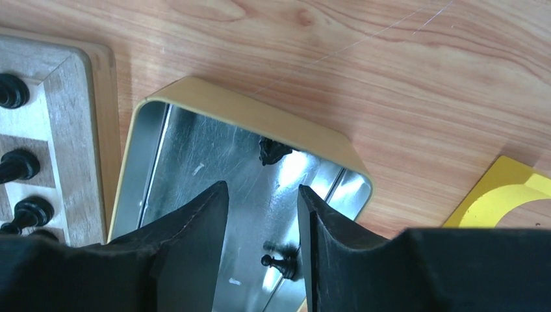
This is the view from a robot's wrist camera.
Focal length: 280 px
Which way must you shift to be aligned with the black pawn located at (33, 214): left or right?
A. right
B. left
B. left
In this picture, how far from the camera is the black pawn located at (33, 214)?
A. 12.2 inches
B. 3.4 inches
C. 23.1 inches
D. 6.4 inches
D. 6.4 inches
